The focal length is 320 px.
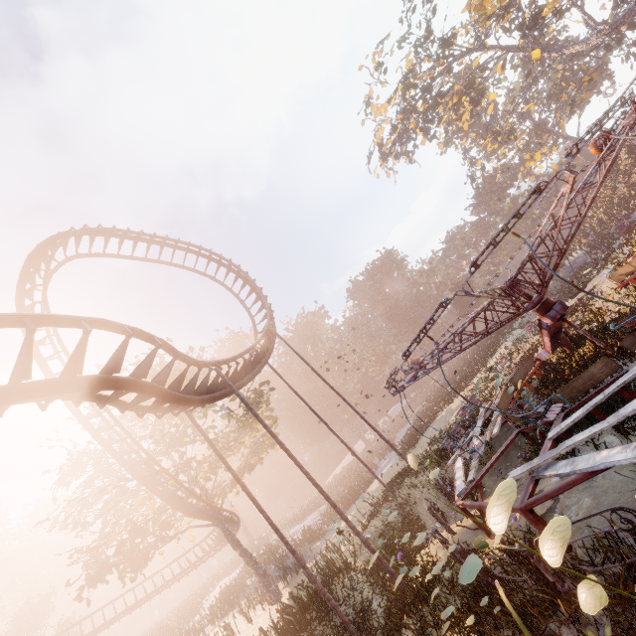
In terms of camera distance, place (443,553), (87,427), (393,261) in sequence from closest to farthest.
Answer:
(443,553) → (87,427) → (393,261)

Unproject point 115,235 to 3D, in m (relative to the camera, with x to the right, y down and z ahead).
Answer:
(-13.34, -5.48, 20.98)

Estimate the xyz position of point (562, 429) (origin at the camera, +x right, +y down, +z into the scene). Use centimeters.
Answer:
(503, 229, 653)

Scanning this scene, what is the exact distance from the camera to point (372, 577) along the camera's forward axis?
11641mm

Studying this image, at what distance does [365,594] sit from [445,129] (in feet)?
131

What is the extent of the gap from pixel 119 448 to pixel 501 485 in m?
20.3

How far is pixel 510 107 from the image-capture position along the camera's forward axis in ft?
181

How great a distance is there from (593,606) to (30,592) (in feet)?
255

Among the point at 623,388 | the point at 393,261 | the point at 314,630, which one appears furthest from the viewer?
the point at 393,261

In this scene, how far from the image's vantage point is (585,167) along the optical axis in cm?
1061

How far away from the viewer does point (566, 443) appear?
5.62 m

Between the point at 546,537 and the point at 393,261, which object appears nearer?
the point at 546,537

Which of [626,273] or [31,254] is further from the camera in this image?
[31,254]

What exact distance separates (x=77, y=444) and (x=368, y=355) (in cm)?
6318

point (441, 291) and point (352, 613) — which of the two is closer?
point (352, 613)

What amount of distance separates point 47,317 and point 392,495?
1692 centimetres

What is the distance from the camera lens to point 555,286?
97.8 ft

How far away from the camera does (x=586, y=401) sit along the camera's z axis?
266 inches

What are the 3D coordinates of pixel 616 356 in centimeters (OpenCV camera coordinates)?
(799, 102, 851)

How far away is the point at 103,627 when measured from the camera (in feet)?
101

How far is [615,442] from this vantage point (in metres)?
6.53

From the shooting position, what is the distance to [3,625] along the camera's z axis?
154 feet

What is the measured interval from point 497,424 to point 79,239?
2349 centimetres
